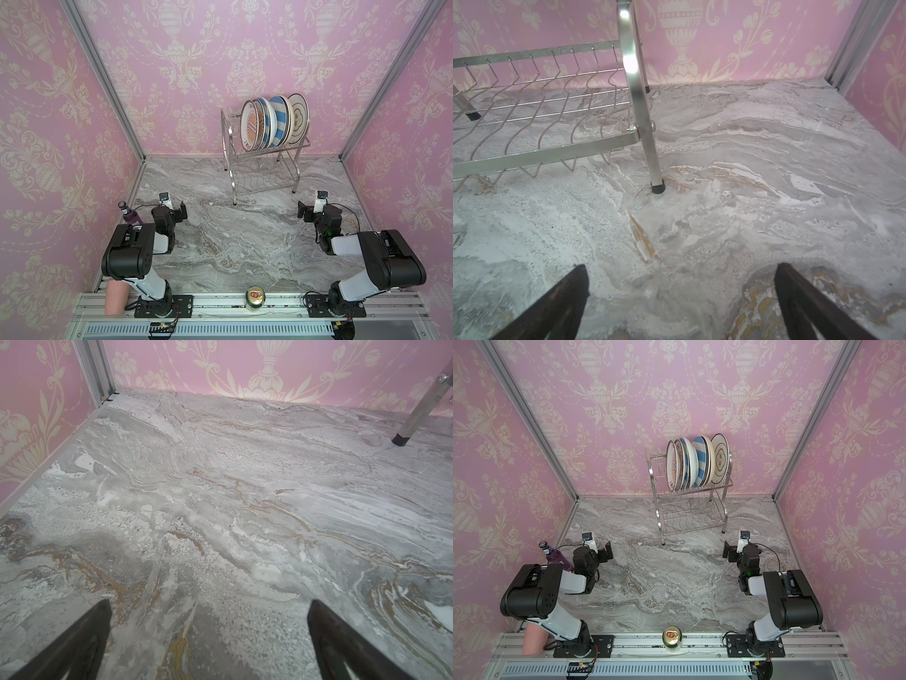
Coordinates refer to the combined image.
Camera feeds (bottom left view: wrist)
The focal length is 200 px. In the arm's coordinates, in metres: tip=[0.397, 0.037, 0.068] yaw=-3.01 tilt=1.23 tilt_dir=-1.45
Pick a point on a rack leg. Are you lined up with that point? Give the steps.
Rack leg: at (419, 411)
Spot straight below the gripper: (204, 640)
Error right in the picture: about 0.270 m
Error up in the picture: about 0.218 m
Picture right, in the arm's axes = (cos(yaw), sin(yaw)) = (cos(-3.01), sin(-3.01)) = (-0.991, -0.131)
Picture up, in the arm's axes = (-sin(yaw), cos(yaw)) = (0.131, -0.991)
Move = error right * picture right + error up * picture up = 0.270 * (-0.991, -0.131) + 0.218 * (0.131, -0.991) = (-0.239, -0.251) m
Goal = tip + move = (0.397, 0.037) + (-0.239, -0.251) = (0.158, -0.214) m
Length of the move = sqrt((-0.239)^2 + (-0.251)^2) = 0.347 m
Lined up (within 0.02 m)? 0.347 >= 0.02, so no
